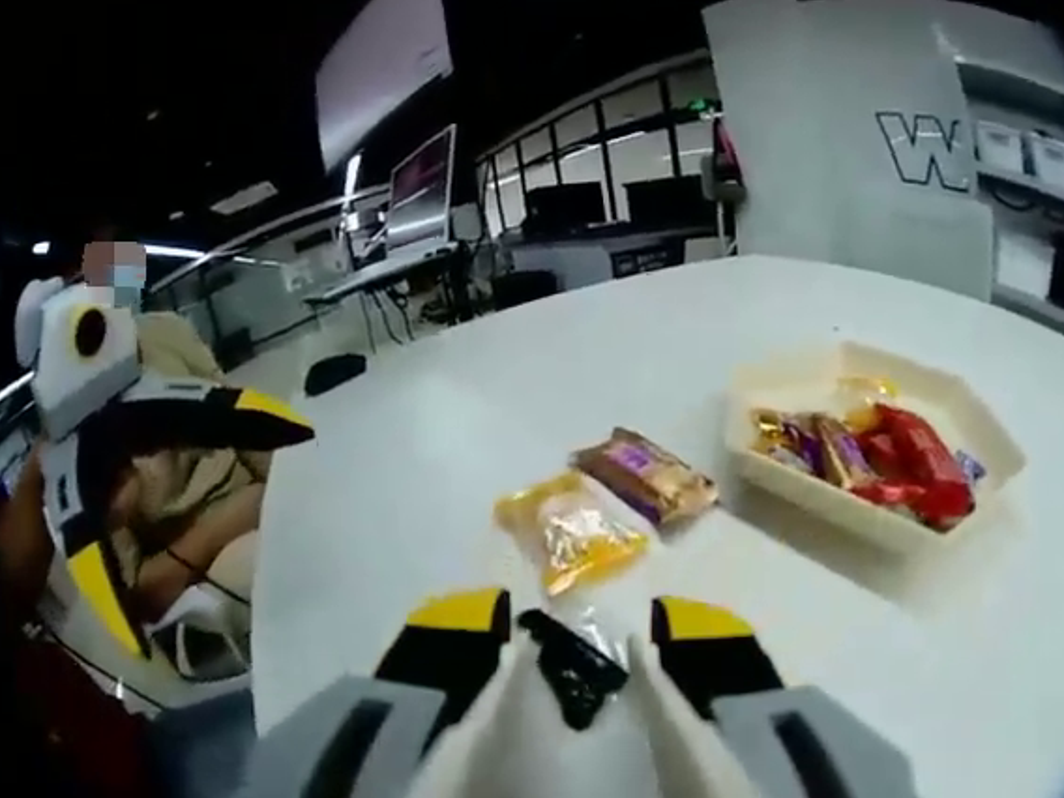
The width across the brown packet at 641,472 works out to 4 centimeters.
